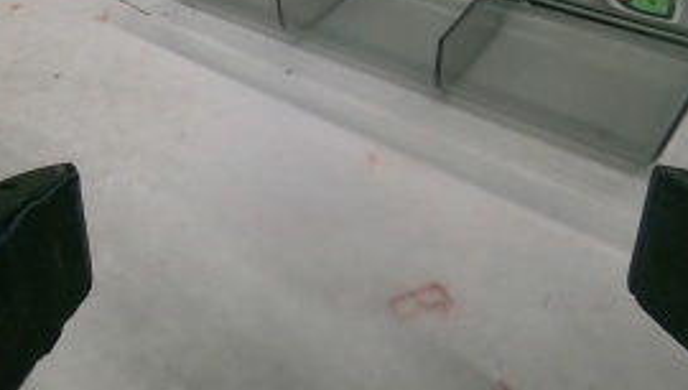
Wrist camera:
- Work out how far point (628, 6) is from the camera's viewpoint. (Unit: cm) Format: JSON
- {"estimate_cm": 20.0}
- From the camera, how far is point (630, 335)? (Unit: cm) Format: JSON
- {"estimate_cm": 12.8}
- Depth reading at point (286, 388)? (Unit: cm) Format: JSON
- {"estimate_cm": 12.1}
